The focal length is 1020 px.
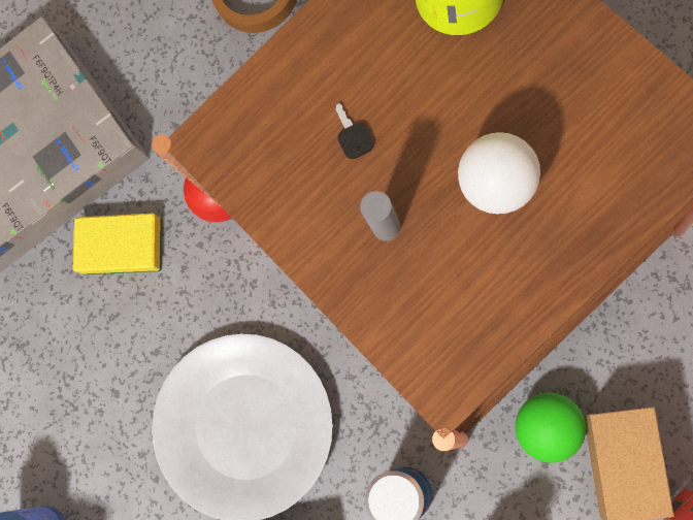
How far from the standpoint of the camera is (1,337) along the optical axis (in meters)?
1.134

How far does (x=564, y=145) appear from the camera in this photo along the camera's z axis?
743 millimetres

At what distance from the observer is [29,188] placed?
1.100 metres

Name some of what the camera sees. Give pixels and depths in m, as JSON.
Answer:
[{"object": "can", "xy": [398, 495], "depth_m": 0.911}, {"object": "ball", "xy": [499, 172], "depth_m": 0.689}]

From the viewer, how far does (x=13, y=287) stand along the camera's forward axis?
1143mm

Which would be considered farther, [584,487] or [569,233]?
[584,487]

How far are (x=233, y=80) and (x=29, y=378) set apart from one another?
1.653 feet

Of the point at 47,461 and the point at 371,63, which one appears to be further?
the point at 47,461

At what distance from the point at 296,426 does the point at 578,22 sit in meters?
0.517

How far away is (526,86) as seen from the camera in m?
0.754

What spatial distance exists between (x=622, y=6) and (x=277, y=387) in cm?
54.6

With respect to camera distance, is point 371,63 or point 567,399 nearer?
point 371,63

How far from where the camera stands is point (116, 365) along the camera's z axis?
1.109 meters

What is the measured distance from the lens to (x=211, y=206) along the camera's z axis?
1065 millimetres

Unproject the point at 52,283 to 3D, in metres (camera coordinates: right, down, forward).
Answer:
(-0.332, 0.026, 1.137)

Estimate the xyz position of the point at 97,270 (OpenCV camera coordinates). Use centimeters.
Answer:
(-27.3, 1.2, 110.7)

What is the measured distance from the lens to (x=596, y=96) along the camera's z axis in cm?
74.5

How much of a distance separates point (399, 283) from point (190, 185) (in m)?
0.397
